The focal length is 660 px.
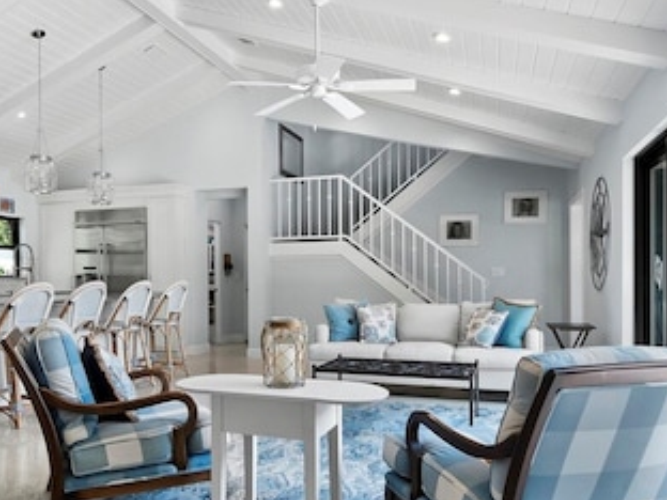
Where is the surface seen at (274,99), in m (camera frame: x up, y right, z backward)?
(2.16, -0.87, -9.62)

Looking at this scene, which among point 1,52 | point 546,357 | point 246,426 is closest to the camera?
point 546,357

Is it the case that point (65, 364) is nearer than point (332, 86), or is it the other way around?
point (65, 364)

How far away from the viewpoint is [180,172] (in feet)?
32.1

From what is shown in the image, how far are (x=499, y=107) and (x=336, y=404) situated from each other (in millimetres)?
5185

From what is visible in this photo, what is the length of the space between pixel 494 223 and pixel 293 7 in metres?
4.86

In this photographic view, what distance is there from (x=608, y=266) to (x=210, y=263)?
6.28m

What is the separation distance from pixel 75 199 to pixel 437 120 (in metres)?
5.41

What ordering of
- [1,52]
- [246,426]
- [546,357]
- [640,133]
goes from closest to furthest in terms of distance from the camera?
[546,357] < [246,426] < [640,133] < [1,52]

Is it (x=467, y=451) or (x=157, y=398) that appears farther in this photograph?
(x=157, y=398)

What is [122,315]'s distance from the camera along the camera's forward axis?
20.9ft

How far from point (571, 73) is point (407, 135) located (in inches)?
141

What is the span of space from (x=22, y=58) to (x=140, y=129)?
2798mm

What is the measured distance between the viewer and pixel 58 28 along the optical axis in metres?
6.89

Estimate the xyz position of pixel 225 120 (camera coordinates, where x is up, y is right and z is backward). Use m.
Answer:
(1.88, -1.60, -9.69)

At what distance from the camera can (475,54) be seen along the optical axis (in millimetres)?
5391

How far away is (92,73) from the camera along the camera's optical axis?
8.18 meters

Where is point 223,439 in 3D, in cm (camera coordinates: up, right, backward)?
(-77, -45, -266)

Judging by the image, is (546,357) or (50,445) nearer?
(546,357)

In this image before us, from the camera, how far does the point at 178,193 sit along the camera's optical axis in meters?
9.49

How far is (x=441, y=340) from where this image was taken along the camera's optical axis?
6.98 meters

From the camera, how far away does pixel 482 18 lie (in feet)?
13.9

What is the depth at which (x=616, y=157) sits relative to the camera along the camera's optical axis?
5.72 meters
